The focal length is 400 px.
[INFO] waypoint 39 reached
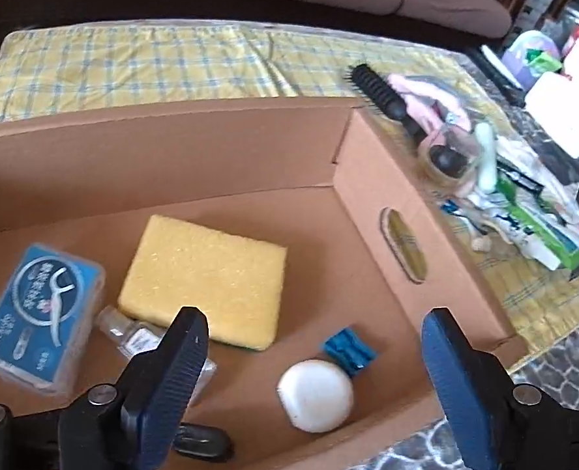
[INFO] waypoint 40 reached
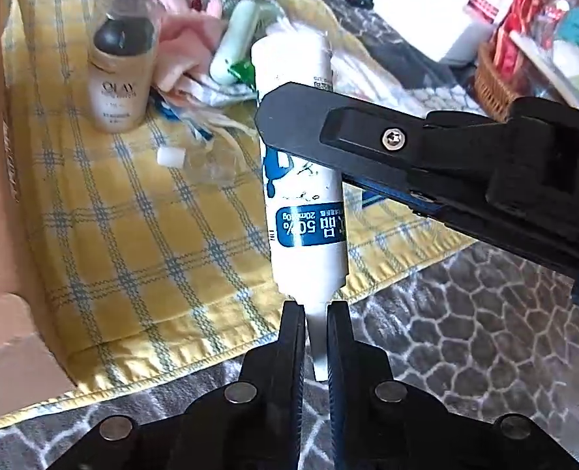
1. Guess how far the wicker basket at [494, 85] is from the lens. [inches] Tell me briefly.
17.2 inches or so.
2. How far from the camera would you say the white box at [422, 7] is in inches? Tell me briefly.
Maybe 19.8 inches.
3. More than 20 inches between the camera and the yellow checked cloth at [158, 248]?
no
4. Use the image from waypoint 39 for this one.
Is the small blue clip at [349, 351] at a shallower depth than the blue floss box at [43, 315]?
no
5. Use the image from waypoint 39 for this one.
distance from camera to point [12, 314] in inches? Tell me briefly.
Around 7.7 inches.
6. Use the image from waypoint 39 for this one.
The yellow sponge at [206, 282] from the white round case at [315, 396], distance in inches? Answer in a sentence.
I get 3.9 inches.
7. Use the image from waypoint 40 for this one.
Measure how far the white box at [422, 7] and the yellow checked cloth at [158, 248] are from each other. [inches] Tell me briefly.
Straight line: 20.4 inches.
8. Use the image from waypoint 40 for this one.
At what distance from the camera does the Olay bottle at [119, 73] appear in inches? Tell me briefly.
Roughly 8.7 inches.
